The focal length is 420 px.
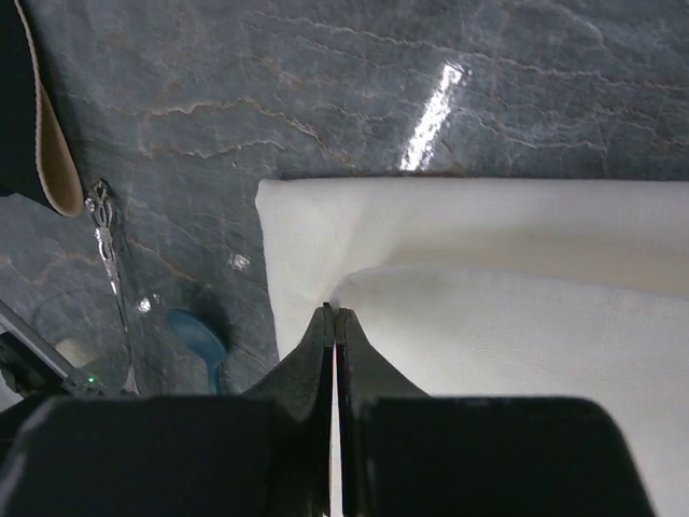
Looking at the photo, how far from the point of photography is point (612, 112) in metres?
0.125

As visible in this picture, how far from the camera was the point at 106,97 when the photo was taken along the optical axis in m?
0.229

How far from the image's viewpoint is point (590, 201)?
13.1 cm

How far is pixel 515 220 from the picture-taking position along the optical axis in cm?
14.4

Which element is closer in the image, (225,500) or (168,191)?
(225,500)

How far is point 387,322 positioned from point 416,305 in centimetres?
1.5

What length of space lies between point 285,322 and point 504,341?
9.9cm

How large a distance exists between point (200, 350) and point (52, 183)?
0.442 feet

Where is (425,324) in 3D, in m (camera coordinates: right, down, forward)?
(0.033, 0.026, 0.165)

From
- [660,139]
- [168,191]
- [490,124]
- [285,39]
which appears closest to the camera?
[660,139]

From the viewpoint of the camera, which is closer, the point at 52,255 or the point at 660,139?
the point at 660,139

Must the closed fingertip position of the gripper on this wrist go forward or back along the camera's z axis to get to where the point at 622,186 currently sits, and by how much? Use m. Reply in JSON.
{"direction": "back", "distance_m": 0.021}

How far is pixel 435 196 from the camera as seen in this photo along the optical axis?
0.510ft

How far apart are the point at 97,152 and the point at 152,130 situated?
0.054m

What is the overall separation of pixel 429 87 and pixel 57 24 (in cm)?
21.3

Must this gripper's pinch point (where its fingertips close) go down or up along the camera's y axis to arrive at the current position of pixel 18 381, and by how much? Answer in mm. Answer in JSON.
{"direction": "down", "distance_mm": 101}

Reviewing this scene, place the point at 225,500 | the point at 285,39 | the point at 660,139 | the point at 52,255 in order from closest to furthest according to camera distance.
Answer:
the point at 225,500
the point at 660,139
the point at 285,39
the point at 52,255

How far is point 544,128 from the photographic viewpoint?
5.30 inches

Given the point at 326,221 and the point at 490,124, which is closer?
the point at 490,124

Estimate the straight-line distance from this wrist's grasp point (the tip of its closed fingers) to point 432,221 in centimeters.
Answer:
5.1

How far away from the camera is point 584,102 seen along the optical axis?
0.417 feet

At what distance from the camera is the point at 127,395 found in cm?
33.4

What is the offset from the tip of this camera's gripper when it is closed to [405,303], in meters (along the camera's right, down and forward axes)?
(0.027, -0.004, 0.017)

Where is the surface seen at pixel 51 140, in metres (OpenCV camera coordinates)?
(-0.174, -0.071, 0.248)

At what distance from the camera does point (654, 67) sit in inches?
4.60

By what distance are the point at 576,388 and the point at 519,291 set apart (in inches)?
1.61

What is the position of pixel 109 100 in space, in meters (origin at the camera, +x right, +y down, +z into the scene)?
(-0.128, -0.087, 0.229)
